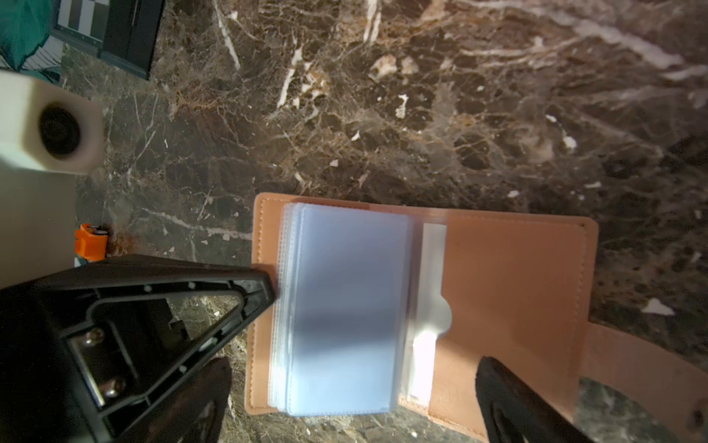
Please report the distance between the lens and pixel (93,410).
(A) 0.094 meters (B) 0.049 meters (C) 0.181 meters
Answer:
(A) 0.094 meters
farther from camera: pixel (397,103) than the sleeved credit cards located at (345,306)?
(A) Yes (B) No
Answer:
(A) Yes
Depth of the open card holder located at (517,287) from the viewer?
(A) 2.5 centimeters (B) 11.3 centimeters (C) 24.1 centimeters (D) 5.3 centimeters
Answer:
(B) 11.3 centimeters
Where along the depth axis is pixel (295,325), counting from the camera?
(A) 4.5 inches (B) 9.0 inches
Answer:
(A) 4.5 inches
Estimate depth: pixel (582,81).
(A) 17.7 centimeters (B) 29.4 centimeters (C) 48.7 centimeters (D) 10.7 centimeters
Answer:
(D) 10.7 centimeters
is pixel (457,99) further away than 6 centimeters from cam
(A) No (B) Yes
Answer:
(B) Yes
